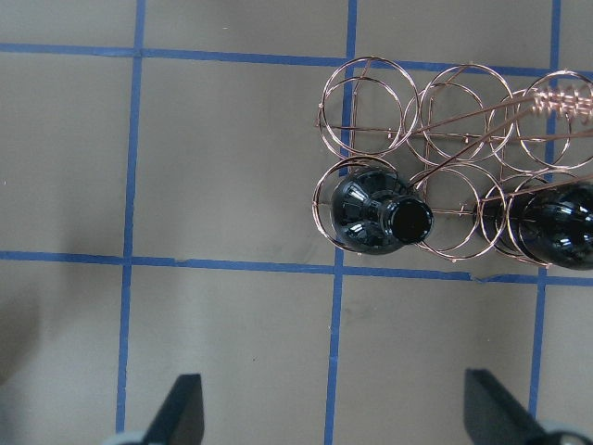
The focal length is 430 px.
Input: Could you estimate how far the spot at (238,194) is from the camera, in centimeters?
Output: 49.2
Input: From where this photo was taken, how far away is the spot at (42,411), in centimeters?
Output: 49.8
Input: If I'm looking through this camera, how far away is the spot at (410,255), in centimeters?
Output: 49.5
